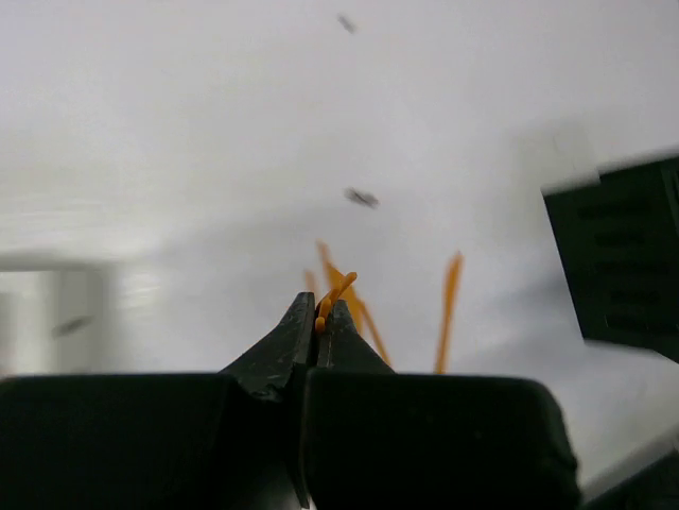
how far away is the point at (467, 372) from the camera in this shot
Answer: 43.1cm
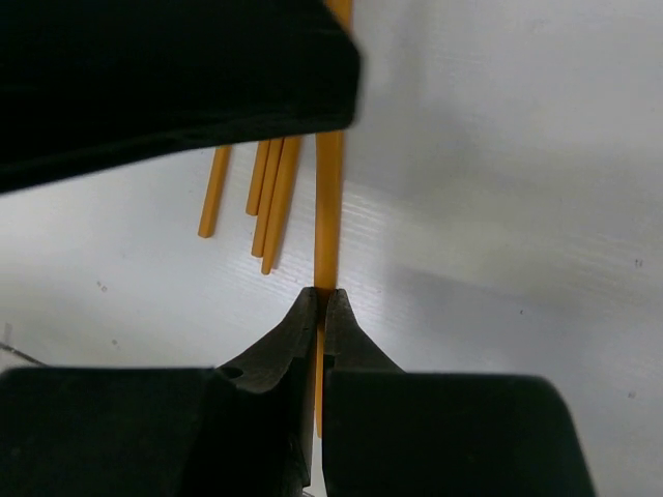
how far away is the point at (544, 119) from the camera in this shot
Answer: 17.4cm
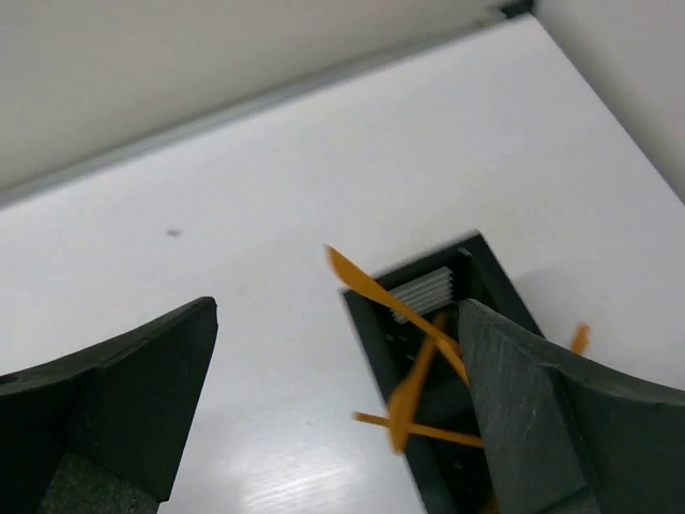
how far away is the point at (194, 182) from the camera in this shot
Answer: 54.0cm
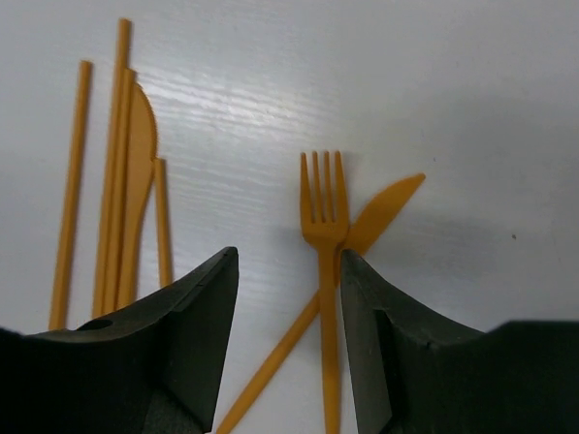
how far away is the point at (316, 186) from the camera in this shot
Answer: 18.0cm
